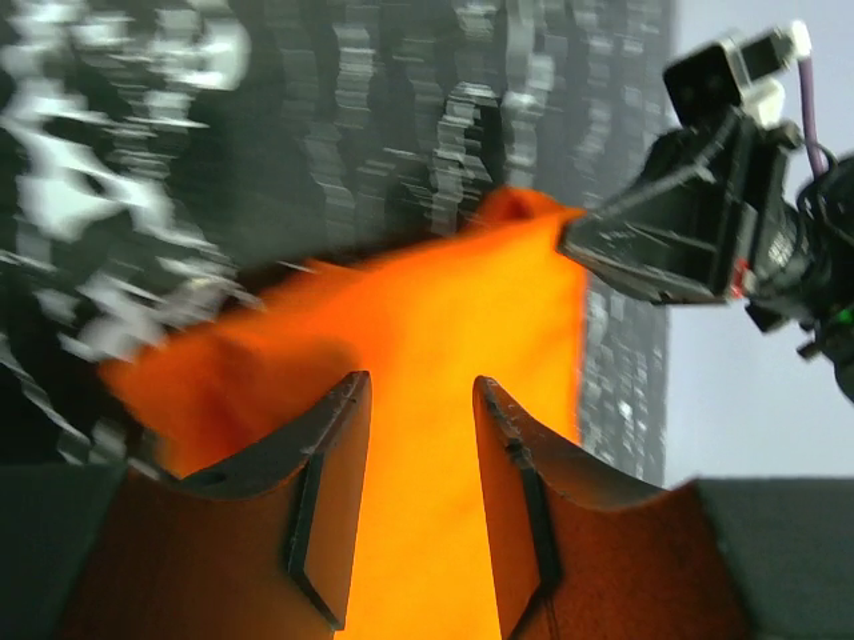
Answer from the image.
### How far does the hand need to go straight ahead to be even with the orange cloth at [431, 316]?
0.043 m along the approach axis.

